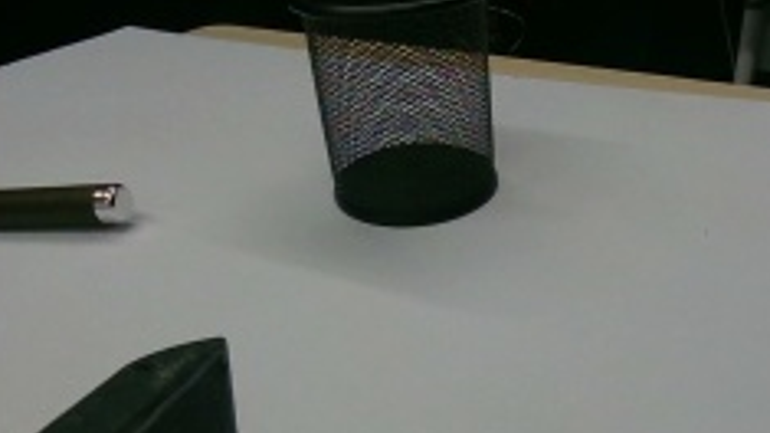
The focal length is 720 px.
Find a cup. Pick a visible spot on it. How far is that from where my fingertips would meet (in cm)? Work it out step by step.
Where the fingertips would meet: at (546, 365), depth ≈ 11.2 cm
Cup: at (391, 18), depth ≈ 27.5 cm
Forward = object depth - fingertip depth = 27.5 - 11.2 = 16.3 cm
Right of the fingertips ≈ -4.7 cm
Down from the fingertips ≈ -12.5 cm
Distance = sqrt(forward^2 + right^2 + down^2) = sqrt(16.3^2 + (-4.7)^2 + (-12.5)^2) = 21.1 cm
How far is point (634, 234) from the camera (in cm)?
31.8
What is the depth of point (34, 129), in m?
0.455
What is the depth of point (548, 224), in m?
0.329
